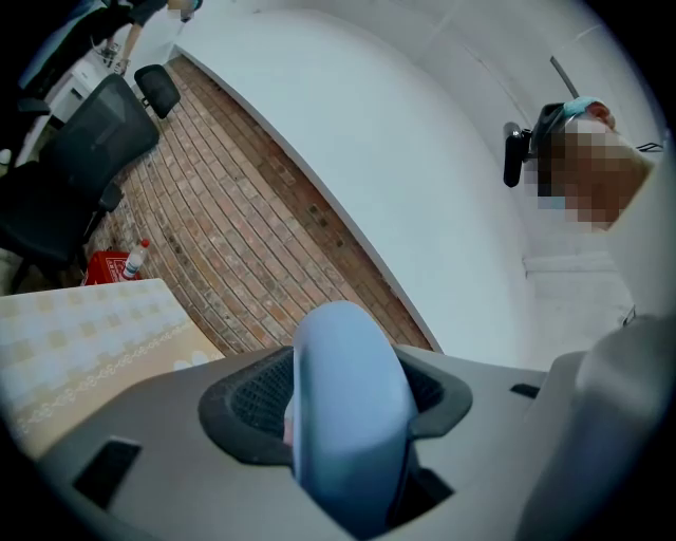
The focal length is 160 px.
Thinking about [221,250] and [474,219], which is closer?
[221,250]

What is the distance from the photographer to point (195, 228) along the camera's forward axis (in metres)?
0.577

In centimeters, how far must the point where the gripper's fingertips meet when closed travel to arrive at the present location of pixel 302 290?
62.5

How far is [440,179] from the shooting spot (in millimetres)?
661

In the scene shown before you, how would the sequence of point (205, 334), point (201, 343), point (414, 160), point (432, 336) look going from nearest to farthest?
point (201, 343)
point (205, 334)
point (414, 160)
point (432, 336)

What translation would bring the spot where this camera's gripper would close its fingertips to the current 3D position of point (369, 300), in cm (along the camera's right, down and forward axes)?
(15.2, 10.8, 69.2)

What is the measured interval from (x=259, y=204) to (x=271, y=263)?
0.927 ft

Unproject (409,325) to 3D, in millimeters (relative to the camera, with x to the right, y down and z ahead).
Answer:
(423, 337, 872)

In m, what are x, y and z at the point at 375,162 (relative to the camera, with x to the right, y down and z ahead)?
(0.166, -0.476, 0.621)

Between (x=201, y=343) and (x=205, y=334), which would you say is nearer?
(x=201, y=343)

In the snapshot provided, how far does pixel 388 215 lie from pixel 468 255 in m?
0.507

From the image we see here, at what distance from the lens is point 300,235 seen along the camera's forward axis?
2.334ft

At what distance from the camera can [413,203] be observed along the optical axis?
65.1 cm

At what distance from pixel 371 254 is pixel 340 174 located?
14.33 inches

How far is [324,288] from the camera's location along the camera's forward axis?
2.426 ft

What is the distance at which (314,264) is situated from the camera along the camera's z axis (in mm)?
727

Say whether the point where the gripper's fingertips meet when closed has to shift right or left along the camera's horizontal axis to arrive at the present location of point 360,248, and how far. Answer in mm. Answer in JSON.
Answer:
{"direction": "right", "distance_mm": 106}

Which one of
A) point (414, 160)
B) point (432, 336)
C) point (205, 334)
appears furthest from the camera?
point (432, 336)

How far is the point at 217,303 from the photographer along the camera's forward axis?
60.2 cm

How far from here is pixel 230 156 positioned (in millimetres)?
616

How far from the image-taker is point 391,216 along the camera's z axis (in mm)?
639

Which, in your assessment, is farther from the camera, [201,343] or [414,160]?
[414,160]

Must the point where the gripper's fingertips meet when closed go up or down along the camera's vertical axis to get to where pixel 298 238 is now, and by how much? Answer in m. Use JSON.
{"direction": "up", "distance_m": 0.195}

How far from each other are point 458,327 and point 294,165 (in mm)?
1251

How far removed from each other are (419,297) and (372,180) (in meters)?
0.570

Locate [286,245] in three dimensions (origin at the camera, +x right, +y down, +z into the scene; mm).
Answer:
(-230, -106, 694)

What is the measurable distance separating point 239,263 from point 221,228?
18.3 cm
